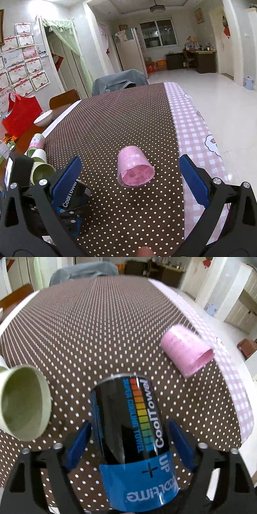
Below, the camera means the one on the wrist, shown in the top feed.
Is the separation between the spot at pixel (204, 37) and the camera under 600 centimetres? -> yep
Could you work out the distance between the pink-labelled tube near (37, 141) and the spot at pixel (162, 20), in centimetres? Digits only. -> 538.3
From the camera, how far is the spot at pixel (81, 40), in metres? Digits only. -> 1.853
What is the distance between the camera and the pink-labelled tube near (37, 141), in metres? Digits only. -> 0.397
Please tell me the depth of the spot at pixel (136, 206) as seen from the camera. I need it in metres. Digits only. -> 0.193
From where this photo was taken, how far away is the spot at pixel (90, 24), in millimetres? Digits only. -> 1676
